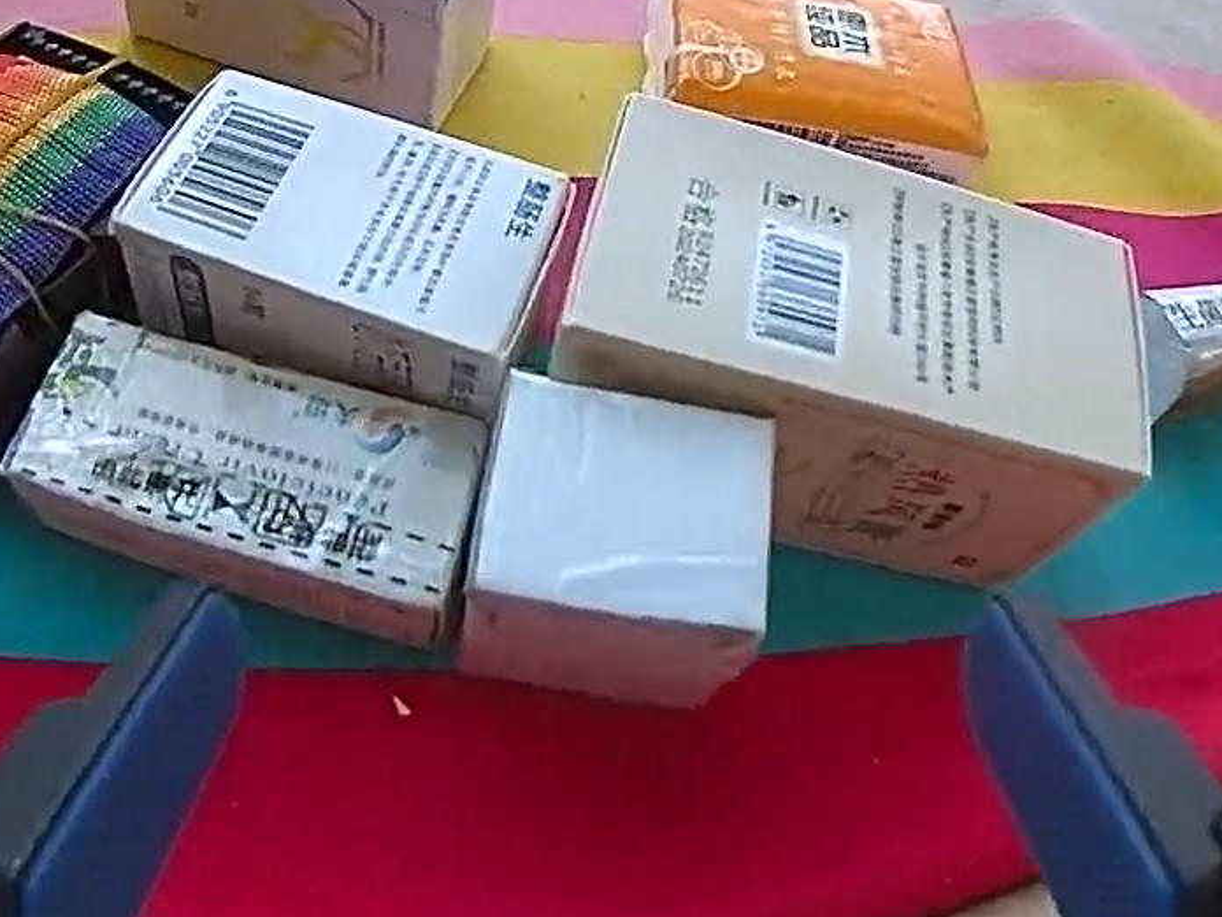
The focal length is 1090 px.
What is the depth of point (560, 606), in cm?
13.5
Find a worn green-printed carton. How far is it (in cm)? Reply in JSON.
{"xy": [250, 482], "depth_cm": 15.5}
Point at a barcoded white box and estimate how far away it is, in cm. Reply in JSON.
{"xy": [346, 245], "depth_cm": 16.4}
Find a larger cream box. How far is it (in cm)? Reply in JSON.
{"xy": [855, 332], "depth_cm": 15.9}
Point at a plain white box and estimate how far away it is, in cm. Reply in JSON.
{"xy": [618, 534], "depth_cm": 14.1}
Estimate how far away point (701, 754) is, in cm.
16.8
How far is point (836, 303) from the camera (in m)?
0.16
